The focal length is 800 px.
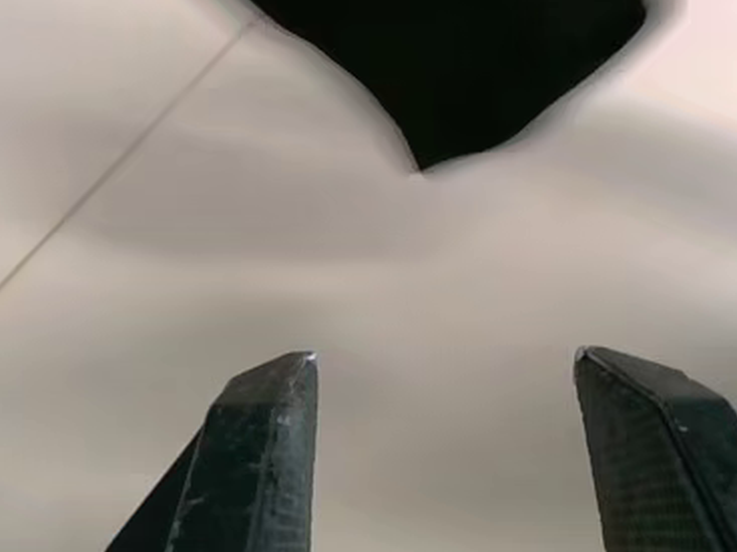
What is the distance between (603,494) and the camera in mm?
93

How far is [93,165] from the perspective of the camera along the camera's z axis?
31.3cm

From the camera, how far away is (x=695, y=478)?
0.066 metres

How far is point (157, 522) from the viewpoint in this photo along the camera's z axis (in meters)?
0.065

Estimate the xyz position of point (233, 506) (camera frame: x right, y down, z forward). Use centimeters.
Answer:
(-1.1, 1.9, 6.5)

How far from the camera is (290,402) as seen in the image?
7.9 cm

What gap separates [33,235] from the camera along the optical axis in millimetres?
280

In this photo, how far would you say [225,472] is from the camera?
68 mm

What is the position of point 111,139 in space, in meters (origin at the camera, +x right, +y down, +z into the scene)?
(-0.104, -0.055, 0.326)

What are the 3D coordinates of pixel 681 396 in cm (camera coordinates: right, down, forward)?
(3.0, 1.2, 7.6)

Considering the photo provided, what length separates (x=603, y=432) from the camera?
9.3 centimetres

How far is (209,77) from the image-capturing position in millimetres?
367
